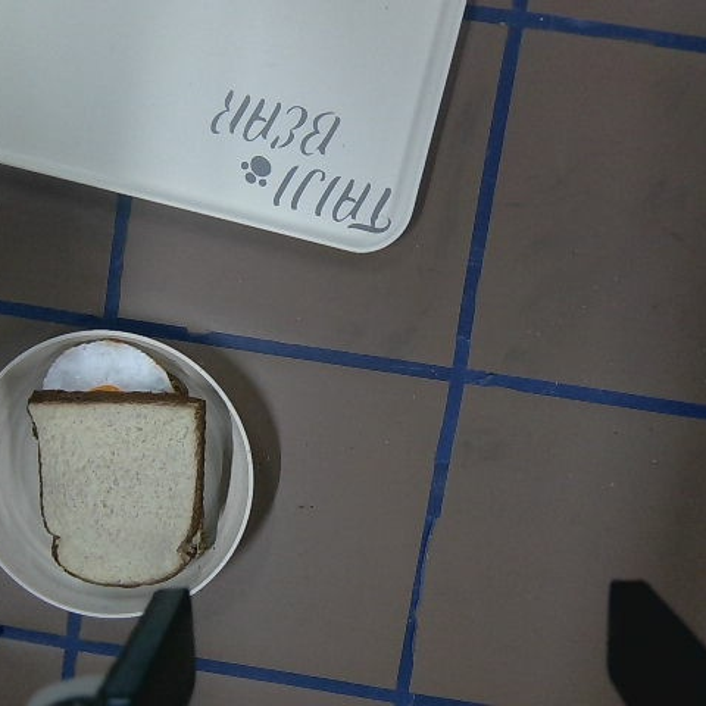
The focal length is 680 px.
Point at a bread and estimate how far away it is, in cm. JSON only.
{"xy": [122, 455], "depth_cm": 44.8}
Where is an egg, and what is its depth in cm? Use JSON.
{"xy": [115, 366], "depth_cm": 46.2}
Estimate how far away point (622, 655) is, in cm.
13.8
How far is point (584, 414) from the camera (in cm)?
47.3
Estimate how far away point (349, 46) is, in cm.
45.4
